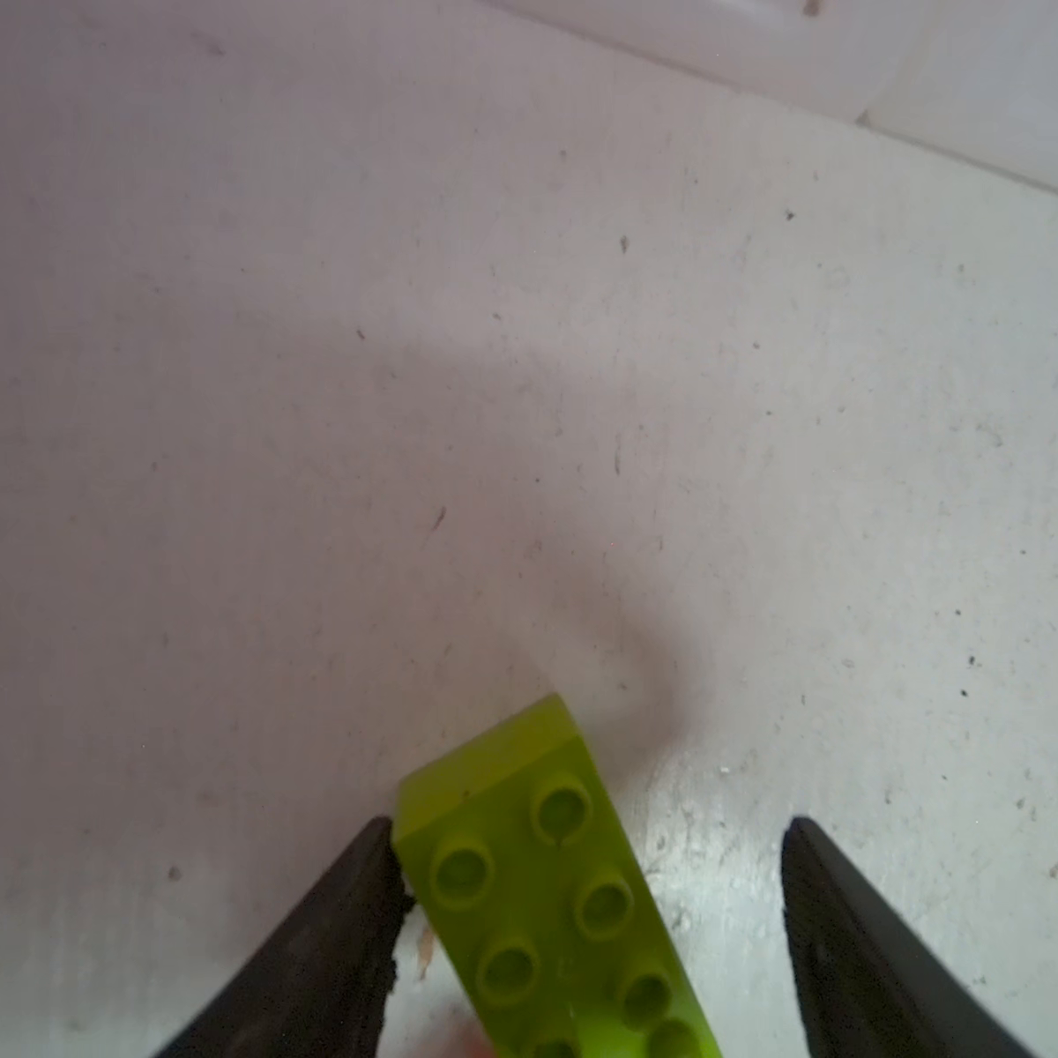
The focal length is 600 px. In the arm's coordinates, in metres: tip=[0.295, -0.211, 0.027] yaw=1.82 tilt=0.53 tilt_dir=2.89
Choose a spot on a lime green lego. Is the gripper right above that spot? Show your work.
Lime green lego: at (511, 846)
Spot straight below the gripper: (586, 861)
Offset right in the image ≈ -0.012 m
Offset up in the image ≈ 0.005 m
Image right, in the arm's axes = (cos(yaw), sin(yaw)) = (cos(1.82), sin(1.82)) = (-0.247, 0.969)
Image up, in the arm's axes = (-sin(yaw), cos(yaw)) = (-0.969, -0.247)
Move = offset right × image right + offset up × image up = -0.012 × (-0.247, 0.969) + 0.005 × (-0.969, -0.247) = (-0.002, -0.013) m
Goal = tip + move = (0.295, -0.211) + (-0.002, -0.013) = (0.293, -0.224) m
Length of the move = √((-0.002)² + (-0.013)²) = 0.013 m
Lined up (within 0.02 m)? 0.013 < 0.02, so yes
